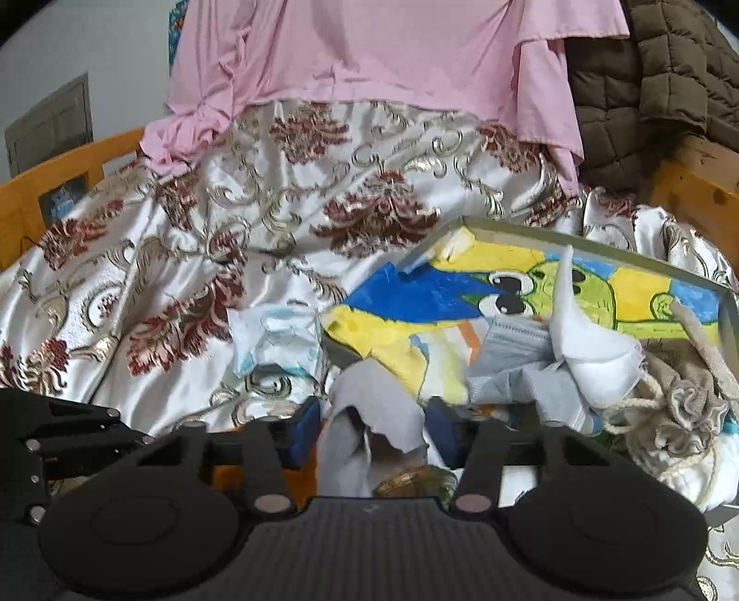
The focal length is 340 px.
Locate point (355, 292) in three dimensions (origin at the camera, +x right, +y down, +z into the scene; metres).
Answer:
(-0.017, -0.027, 0.311)

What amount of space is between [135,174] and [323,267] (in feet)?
1.449

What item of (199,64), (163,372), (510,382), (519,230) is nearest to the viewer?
(510,382)

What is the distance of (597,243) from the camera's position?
31.0 cm

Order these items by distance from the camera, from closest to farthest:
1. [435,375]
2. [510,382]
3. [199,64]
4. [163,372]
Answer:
[510,382] → [435,375] → [163,372] → [199,64]

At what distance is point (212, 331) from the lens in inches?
11.40

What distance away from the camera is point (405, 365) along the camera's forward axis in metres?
0.195

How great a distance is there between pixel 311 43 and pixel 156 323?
855 mm

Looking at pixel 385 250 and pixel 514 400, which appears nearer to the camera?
pixel 514 400

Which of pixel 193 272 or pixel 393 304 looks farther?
pixel 193 272

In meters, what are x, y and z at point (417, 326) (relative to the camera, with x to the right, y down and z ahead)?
(0.039, 0.003, 0.309)

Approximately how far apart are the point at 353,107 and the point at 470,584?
0.678 metres

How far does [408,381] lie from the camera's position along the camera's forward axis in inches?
7.42

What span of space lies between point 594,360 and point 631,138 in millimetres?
552

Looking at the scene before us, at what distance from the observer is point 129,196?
42.6cm

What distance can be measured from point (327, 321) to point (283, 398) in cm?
7.1

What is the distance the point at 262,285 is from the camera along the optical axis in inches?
14.64

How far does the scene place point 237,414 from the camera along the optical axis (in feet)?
0.728

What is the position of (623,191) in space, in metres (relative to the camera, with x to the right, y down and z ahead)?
(0.475, -0.249, 0.488)

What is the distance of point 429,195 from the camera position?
1.486 ft

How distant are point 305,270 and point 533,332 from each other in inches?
11.24

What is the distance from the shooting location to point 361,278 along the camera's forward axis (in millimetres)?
382
